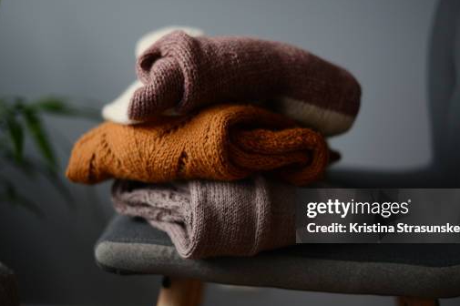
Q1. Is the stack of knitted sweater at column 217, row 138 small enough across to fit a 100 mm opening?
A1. No

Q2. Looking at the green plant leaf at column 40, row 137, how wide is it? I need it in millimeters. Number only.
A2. 21

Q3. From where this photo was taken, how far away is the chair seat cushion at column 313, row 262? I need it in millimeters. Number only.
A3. 798

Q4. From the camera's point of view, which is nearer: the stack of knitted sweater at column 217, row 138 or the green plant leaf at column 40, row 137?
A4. stack of knitted sweater

